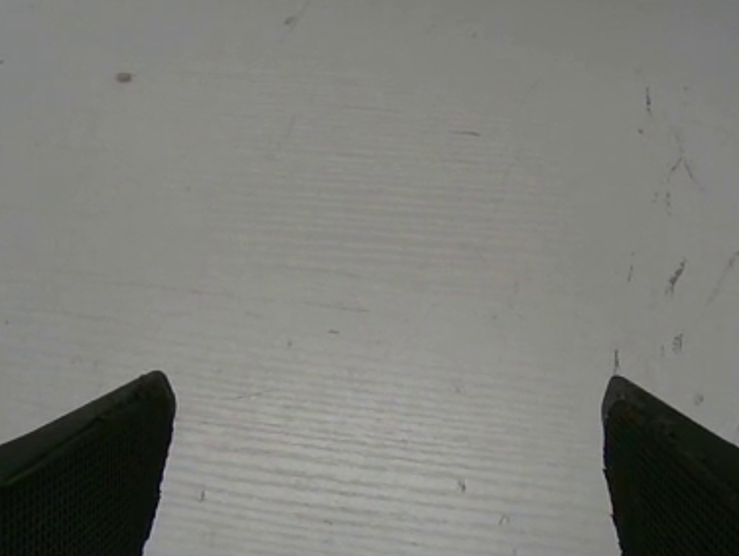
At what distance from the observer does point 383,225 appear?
289 millimetres

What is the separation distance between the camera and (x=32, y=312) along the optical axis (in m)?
0.28

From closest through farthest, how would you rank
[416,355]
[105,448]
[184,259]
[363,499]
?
[105,448]
[363,499]
[416,355]
[184,259]

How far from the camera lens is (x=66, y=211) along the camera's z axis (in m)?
0.30

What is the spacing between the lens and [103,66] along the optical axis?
335 millimetres

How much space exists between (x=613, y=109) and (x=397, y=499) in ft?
0.59

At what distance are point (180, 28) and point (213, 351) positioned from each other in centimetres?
15.5

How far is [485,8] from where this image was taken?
340 millimetres

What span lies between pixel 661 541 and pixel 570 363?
0.15 metres

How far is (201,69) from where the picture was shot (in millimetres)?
331

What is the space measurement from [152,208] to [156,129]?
0.125 feet

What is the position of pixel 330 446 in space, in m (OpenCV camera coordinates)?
(-0.013, 0.055, 0.250)

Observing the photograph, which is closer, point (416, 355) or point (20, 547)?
point (20, 547)

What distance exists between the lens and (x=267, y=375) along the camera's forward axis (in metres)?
0.26

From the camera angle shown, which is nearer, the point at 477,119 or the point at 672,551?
the point at 672,551

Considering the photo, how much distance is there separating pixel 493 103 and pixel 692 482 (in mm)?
240

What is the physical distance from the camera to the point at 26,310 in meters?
0.28

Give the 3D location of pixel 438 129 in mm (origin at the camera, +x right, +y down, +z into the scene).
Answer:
(28, -59, 309)

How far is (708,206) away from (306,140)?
0.16m

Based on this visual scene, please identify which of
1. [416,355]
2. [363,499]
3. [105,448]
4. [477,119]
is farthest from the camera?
[477,119]

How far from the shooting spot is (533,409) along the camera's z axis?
251mm

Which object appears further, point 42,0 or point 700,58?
point 42,0

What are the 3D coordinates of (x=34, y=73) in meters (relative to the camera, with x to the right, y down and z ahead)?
(-0.140, -0.085, 0.335)
